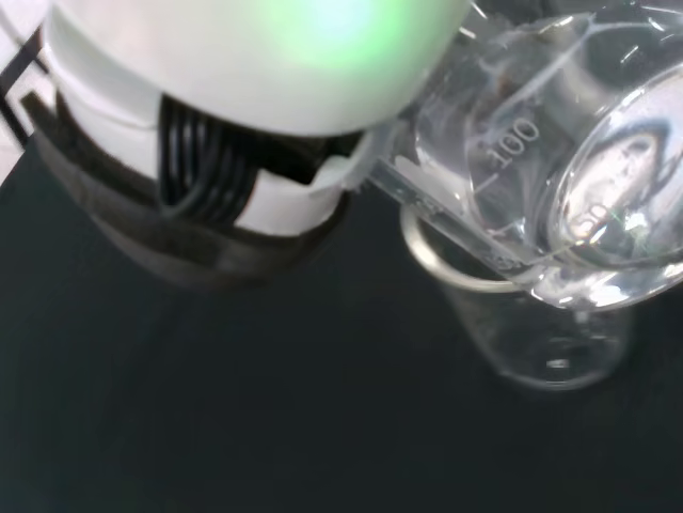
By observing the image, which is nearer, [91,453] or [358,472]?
[358,472]

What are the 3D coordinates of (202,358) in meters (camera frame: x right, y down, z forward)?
(-0.076, 0.054, 0.348)

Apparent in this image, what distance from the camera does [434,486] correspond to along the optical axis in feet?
0.881

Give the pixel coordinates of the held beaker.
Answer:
(555, 160)

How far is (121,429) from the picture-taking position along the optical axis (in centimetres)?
34.5

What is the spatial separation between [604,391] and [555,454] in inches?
1.27

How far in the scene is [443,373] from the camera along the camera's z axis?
0.292 metres

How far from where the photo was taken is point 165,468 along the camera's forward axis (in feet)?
1.056

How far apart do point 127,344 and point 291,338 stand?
106mm

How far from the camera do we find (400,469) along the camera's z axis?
0.278 m

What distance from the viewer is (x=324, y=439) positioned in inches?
11.71

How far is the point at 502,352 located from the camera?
0.287 meters

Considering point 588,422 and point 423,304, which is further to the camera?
point 423,304

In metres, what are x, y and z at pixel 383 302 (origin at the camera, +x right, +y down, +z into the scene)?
(0.019, 0.023, 0.323)

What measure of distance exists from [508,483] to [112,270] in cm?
27.2

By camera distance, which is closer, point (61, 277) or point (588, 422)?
point (588, 422)

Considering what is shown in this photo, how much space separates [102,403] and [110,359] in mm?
26

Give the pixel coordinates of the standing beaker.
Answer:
(533, 322)

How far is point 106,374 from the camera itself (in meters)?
0.369
